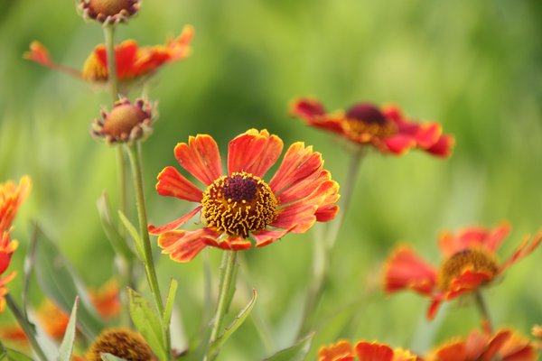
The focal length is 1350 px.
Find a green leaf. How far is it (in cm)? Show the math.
Location: (64, 284)
Edge pixels: (37, 228), (97, 335)
Apparent size = √((97 - 37)² + (335 - 228)²) = 123 px
True size ≈ 3.7 cm
Distance from the camera = focal length · true size / apparent size = 1350 · 3.7 / 123 = 40.6 cm
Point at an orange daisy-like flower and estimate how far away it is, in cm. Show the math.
Location: (245, 194)
Edge pixels: (149, 226), (330, 178)
Apparent size = √((330 - 149)² + (226 - 178)²) = 187 px
True size ≈ 4.8 cm
Distance from the camera = focal length · true size / apparent size = 1350 · 4.8 / 187 = 34.7 cm
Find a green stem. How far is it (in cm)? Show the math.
Location: (145, 233)
Edge pixels: (131, 144), (169, 356)
Apparent size = √((169 - 131)² + (356 - 144)²) = 215 px
True size ≈ 5.2 cm
Distance from the camera = focal length · true size / apparent size = 1350 · 5.2 / 215 = 32.7 cm
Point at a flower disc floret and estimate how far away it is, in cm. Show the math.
Location: (238, 204)
Edge pixels: (201, 204), (276, 205)
Apparent size = √((276 - 201)² + (205 - 204)²) = 75 px
True size ≈ 1.9 cm
Distance from the camera = focal length · true size / apparent size = 1350 · 1.9 / 75 = 34.2 cm
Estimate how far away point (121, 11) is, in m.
0.35
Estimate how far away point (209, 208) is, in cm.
34.3
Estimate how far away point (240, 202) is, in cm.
33.8
